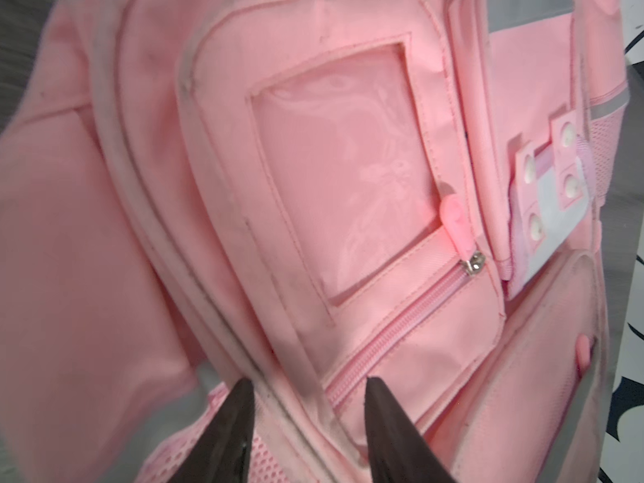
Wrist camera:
Q1. How do I get my jaws over to the zip? Need all three directions.
a: 0.08 m left / 0.01 m up / 0.05 m forward b: 0.08 m right / 0.01 m up / 0.05 m forward
A1. b

Q2. to point at the bag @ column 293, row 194 how must the gripper move in left right and up down
a: 0.00 m left / 0.06 m down b: 0.00 m left / 0.06 m up
A2. b

Q3. Along the approach direction, how far is the bag past the fingertips?
a: 0.07 m b: 0.03 m
A3. b

